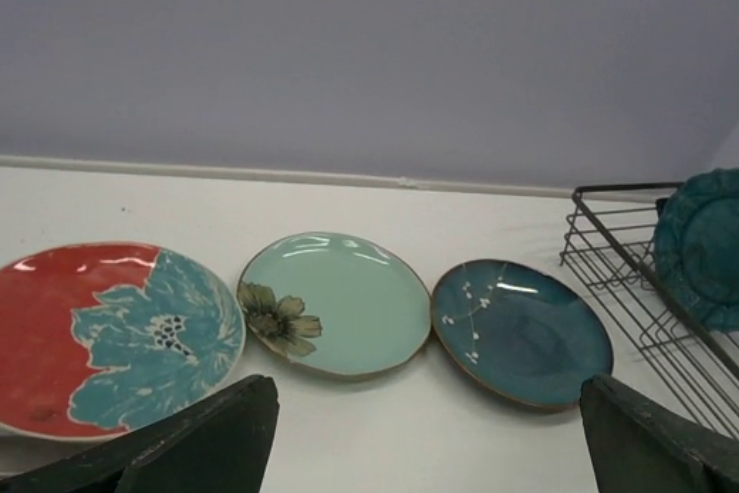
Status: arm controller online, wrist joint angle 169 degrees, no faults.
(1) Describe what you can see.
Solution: Three decorated plates lie in a row on a white surface by a wall, with a dark wire rack holding a teal dish on the right and dark gripper fingers at the bottom edge.
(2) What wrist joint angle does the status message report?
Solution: The reported wrist joint angle is 169 degrees.
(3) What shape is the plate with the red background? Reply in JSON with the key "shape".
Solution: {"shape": "round"}
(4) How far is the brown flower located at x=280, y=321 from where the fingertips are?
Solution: 0.417 m
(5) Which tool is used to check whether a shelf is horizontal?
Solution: A spirit level.
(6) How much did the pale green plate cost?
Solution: I can't tell its price from a photo.
